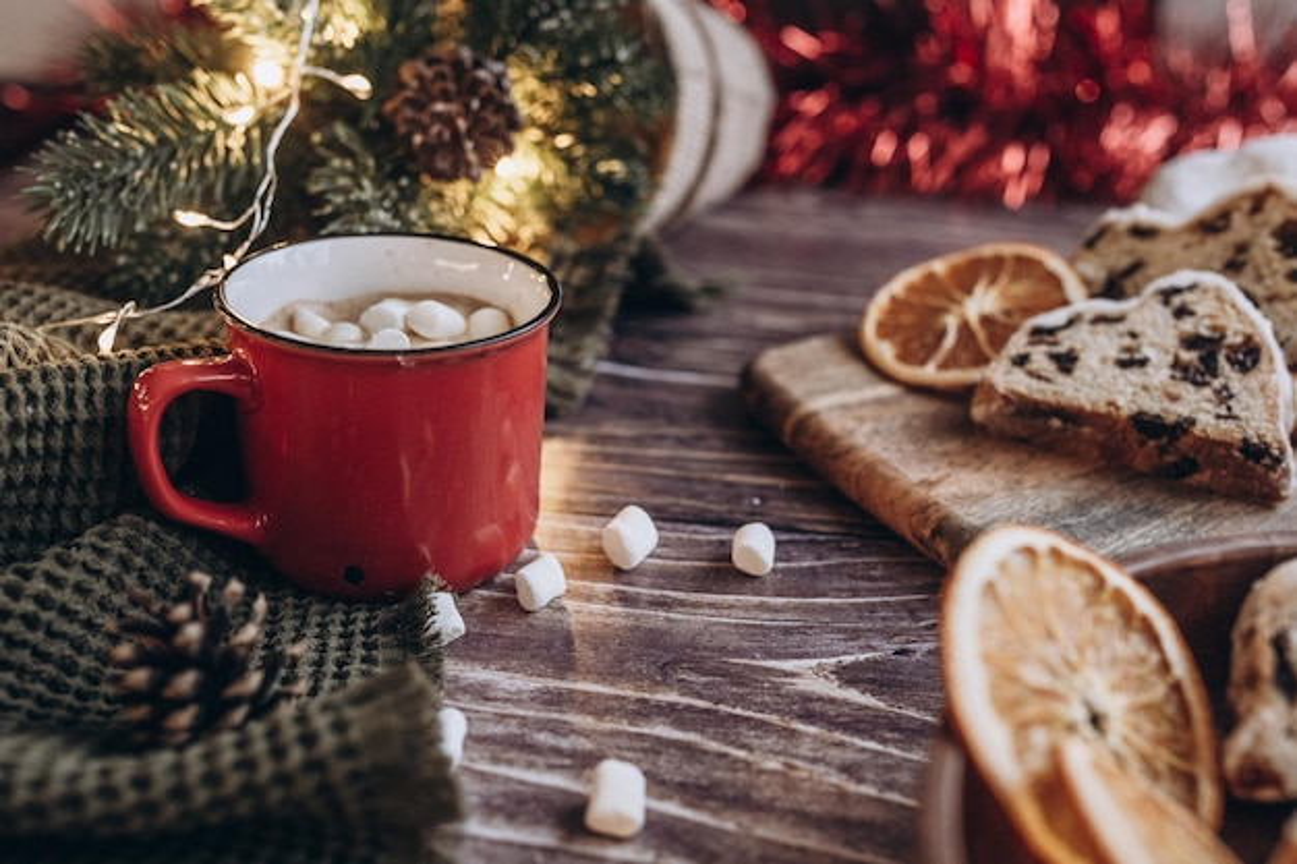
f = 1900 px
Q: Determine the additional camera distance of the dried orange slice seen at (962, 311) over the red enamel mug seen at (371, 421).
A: Approximately 15.6cm.
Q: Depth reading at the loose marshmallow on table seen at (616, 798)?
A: The loose marshmallow on table seen at (616, 798) sits about 40.9cm away.
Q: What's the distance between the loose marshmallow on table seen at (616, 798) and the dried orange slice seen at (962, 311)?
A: Straight line: 25.4cm.
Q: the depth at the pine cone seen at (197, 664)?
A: It's roughly 40.9cm from the lens.
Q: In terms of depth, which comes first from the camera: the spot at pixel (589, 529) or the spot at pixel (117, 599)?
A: Pretty sure it's the spot at pixel (117, 599).
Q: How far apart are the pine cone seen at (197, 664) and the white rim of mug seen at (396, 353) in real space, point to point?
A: It comes to 8.5cm.
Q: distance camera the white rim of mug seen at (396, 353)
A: 44.3cm.
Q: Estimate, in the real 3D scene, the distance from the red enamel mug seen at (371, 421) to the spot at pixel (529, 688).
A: Looks like 7.4cm.
